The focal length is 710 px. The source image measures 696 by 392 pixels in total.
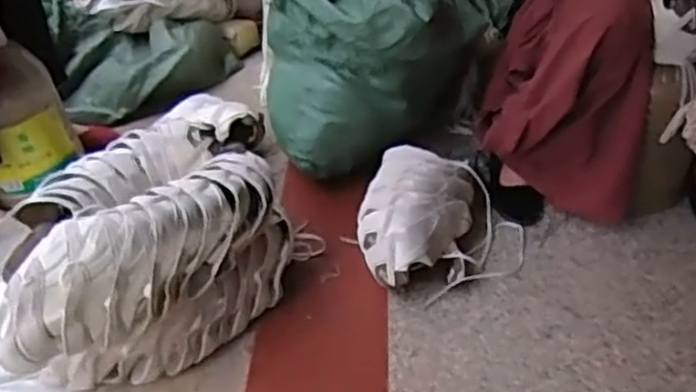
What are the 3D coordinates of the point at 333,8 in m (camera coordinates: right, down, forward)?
(-0.022, -0.330, 1.291)

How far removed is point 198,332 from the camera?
1.117 metres

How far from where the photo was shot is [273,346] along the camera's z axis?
3.776 ft

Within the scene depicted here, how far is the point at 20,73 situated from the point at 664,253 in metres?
1.241

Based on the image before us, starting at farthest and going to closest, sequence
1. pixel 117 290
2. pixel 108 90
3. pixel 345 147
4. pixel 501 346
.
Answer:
pixel 108 90, pixel 345 147, pixel 501 346, pixel 117 290

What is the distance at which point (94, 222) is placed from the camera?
40.37 inches

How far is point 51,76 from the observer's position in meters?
1.472

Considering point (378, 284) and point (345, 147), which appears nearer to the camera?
point (378, 284)

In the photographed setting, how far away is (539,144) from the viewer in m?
1.307

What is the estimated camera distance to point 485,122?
4.525 feet

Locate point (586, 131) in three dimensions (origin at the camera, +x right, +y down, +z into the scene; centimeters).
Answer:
(44.0, -12.0, 127.4)

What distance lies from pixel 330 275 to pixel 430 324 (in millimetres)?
205

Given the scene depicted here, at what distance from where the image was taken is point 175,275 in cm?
104.5

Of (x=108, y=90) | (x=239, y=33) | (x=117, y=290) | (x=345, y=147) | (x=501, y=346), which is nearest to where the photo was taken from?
(x=117, y=290)

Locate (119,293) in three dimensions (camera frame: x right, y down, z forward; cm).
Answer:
(-30.4, 13.3, 100.0)

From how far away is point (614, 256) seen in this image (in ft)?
4.292

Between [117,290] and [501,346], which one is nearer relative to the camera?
[117,290]

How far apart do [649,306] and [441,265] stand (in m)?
0.376

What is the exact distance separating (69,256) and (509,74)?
2.792ft

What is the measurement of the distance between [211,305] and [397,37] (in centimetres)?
54.8

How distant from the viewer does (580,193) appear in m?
1.333

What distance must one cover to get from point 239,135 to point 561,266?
2.349 ft

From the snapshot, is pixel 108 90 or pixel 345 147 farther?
pixel 108 90
